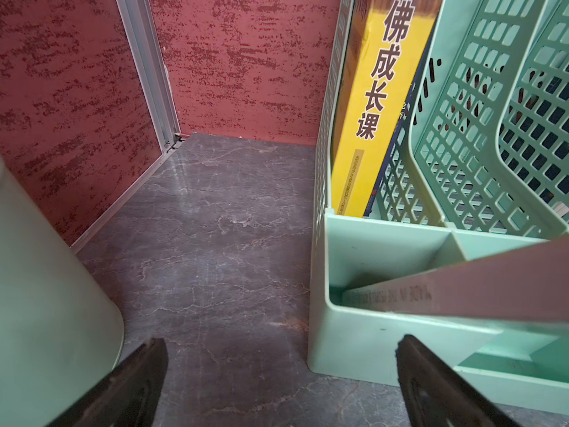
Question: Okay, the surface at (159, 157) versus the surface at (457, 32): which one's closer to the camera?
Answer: the surface at (457, 32)

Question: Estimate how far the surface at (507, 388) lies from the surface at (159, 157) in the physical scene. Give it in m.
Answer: 0.527 m

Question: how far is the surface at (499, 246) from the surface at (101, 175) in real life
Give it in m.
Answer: 0.447 m

